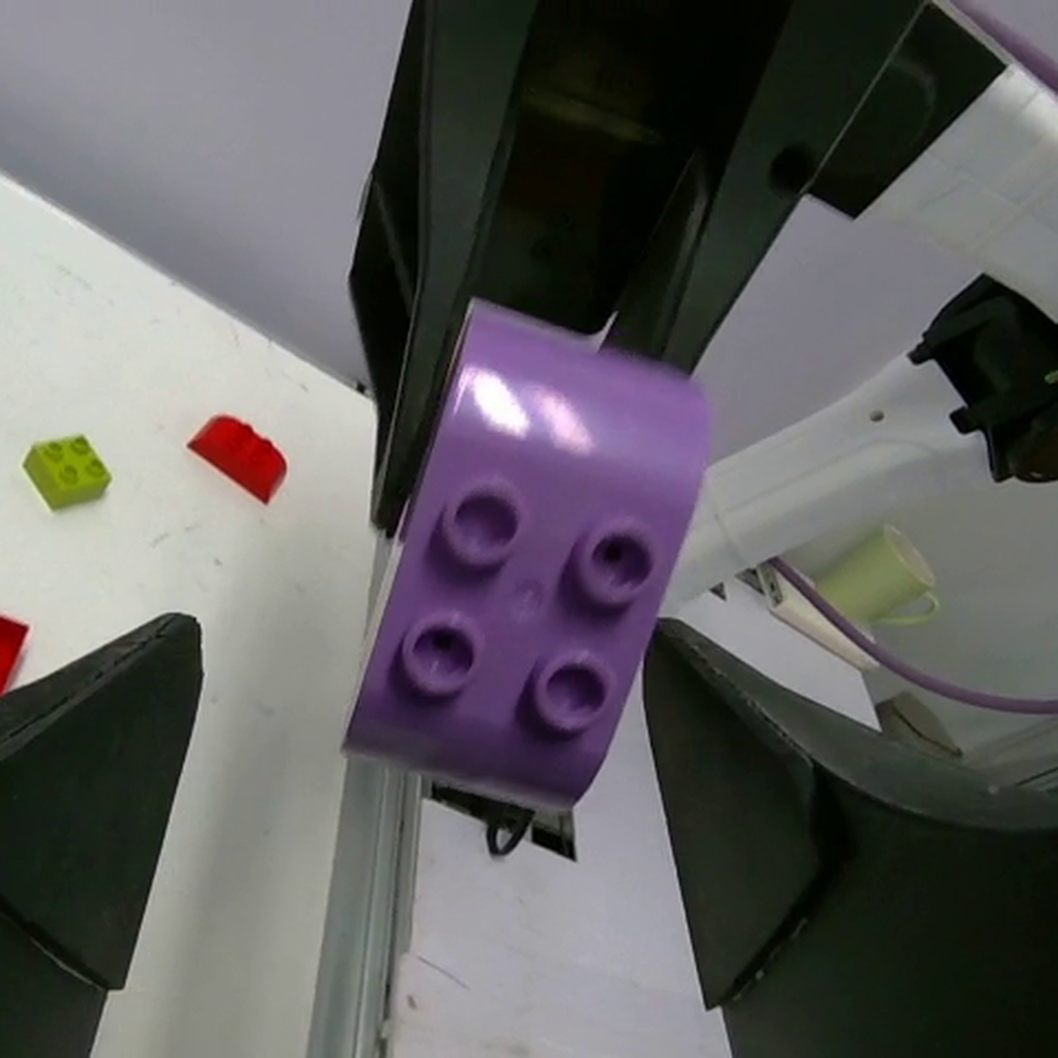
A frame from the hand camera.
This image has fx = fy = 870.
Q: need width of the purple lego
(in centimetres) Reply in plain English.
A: 3.2 cm or so.
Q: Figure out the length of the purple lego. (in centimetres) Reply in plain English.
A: It measures roughly 5.9 cm.
